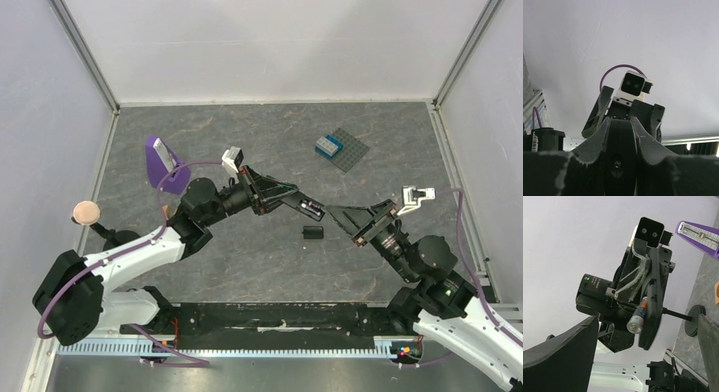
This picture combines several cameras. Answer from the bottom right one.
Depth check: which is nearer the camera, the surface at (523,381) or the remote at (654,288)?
The surface at (523,381).
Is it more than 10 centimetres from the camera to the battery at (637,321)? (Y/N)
Y.
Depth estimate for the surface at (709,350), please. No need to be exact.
11 centimetres.
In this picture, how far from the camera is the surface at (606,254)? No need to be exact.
85 centimetres.
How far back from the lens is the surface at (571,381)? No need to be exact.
10 centimetres.
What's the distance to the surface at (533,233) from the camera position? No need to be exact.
83 centimetres.
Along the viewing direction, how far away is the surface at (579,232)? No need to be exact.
85 centimetres.
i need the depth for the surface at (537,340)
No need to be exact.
83 centimetres.
